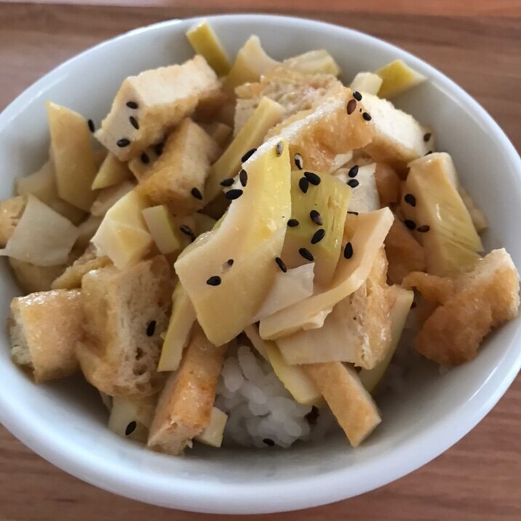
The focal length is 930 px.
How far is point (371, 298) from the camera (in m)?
0.192
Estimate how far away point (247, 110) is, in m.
0.227
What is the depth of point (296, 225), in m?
0.195
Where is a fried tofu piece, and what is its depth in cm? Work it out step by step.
Pixel: (126, 327)
Edge pixels: (114, 395), (136, 264)
Span in the image = sqrt((136 - 114)^2 + (395 - 264)^2) = 133 px
True span ≈ 2.9 cm
Distance from the camera = focal length * true span / span in the image = 930 * 2.9 / 133 = 20.3 cm
